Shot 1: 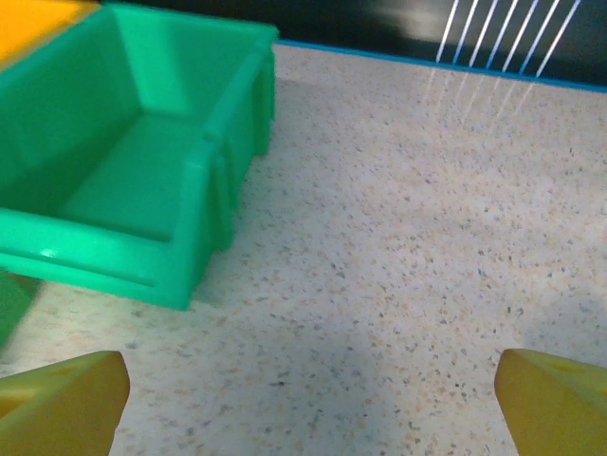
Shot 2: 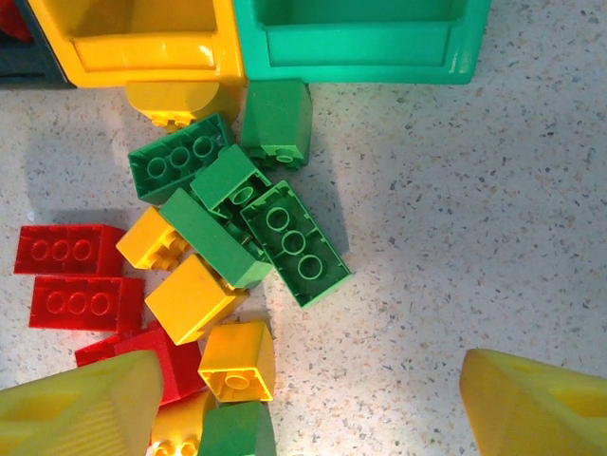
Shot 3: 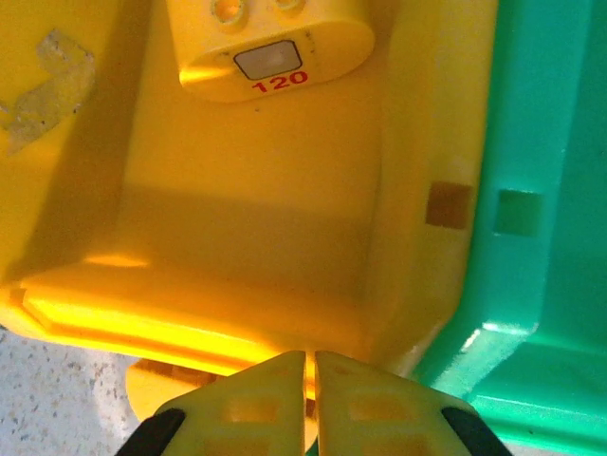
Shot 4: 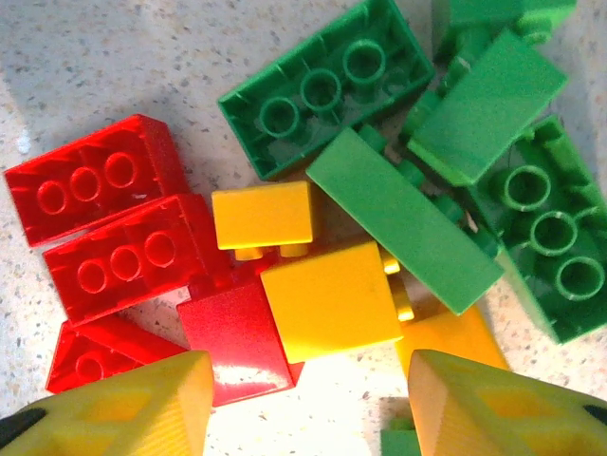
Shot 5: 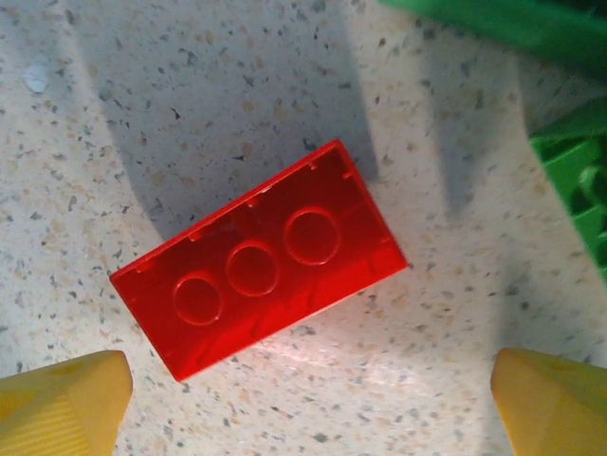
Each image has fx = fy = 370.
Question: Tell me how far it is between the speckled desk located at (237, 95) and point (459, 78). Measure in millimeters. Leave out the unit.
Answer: 58

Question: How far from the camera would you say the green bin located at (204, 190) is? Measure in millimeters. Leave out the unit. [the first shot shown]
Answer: 156

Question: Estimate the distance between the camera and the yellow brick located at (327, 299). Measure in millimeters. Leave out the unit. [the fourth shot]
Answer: 116

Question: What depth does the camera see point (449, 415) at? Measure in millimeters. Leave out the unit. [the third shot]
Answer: 60

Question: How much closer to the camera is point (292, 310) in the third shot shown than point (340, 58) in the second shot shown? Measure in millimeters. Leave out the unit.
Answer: 76

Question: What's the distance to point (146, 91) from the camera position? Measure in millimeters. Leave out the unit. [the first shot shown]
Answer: 280

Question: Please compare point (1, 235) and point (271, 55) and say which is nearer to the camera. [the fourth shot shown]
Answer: point (271, 55)

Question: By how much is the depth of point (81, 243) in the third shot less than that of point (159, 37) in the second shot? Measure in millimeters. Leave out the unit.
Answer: 81

